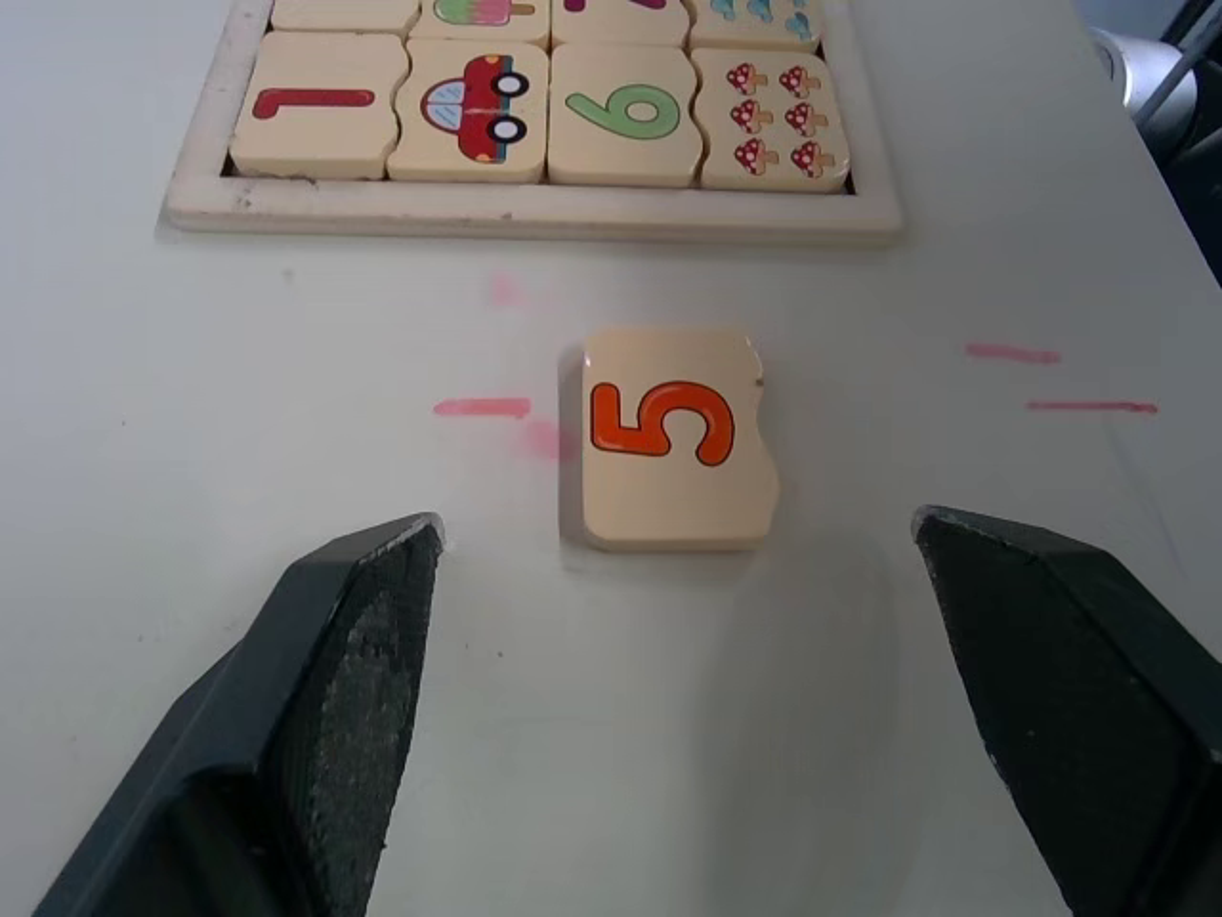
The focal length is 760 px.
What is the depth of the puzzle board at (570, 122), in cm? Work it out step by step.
Actual span ≈ 13.0 cm
Opposite edges: (191, 122), (877, 122)
Span in pixels = 877 - 191 = 686 px
Distance = focal length × actual span / span in pixels = 760 × 13.0 / 686 = 14.4 cm
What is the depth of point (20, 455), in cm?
10.5
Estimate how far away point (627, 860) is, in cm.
8.9
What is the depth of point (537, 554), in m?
0.105
